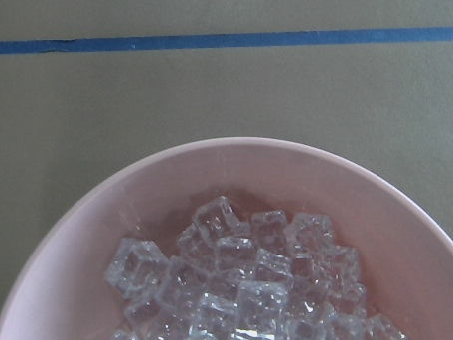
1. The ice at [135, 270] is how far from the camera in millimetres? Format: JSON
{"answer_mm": 242}
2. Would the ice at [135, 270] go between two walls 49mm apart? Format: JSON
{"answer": true}
